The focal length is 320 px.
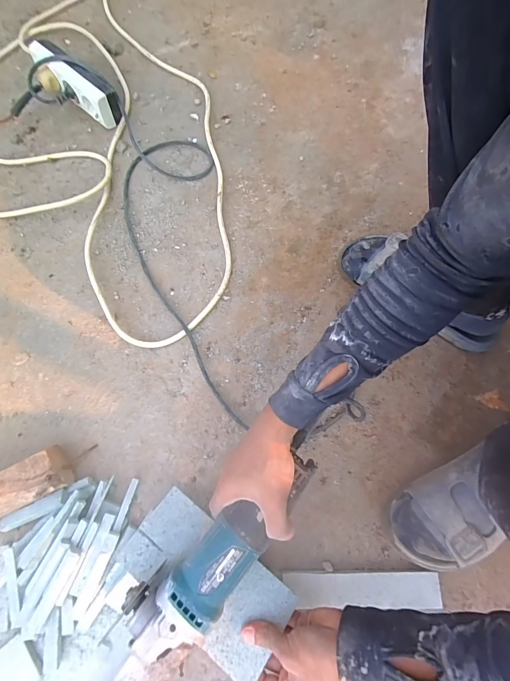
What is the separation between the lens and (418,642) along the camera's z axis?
0.289 metres

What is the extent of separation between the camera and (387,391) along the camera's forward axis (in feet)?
1.633

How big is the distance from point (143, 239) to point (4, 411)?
35.0 centimetres

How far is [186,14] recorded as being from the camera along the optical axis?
2.278 ft

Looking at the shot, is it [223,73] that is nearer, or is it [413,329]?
[413,329]

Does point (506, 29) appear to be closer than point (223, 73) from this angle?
Yes

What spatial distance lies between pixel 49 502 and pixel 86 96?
67.3cm

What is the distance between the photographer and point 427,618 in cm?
30.8

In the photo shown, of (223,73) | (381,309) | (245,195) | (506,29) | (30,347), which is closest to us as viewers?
(506,29)

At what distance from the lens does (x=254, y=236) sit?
0.566m

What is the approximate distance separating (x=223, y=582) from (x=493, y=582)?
1.228 feet

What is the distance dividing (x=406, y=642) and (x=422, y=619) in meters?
0.028

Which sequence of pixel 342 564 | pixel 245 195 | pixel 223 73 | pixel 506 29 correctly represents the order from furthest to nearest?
pixel 223 73
pixel 245 195
pixel 342 564
pixel 506 29

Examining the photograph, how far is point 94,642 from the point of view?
1.374 ft

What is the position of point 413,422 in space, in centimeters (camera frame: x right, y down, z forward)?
(23.5, 12.1, 48.2)

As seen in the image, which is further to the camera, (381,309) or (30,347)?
(30,347)

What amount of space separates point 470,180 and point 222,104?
1.908 feet

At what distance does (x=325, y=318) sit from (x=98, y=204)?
1.483ft

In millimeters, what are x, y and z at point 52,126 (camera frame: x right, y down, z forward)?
(-398, -420, 638)

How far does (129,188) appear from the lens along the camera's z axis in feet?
1.963

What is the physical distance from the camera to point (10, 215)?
0.583m

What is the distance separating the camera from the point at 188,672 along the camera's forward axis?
414 millimetres

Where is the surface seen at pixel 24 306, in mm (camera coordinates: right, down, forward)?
(-386, -57, 545)
